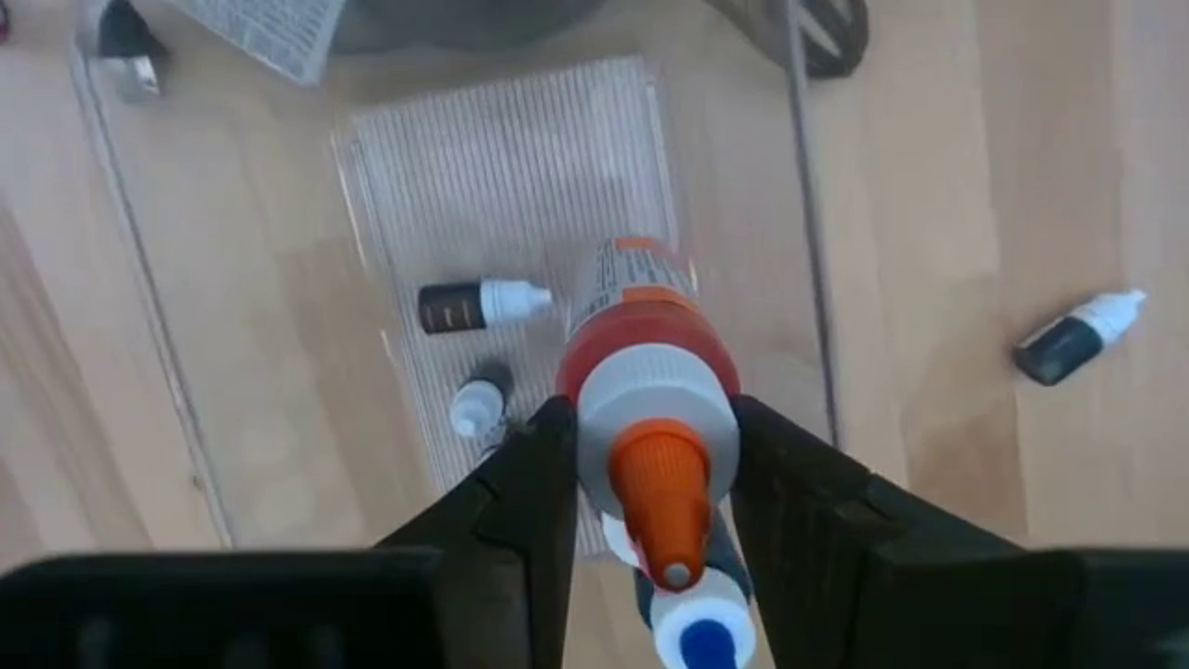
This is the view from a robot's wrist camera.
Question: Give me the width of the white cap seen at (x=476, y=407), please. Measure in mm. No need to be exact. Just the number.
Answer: 18

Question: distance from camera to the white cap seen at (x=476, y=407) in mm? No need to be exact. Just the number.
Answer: 209

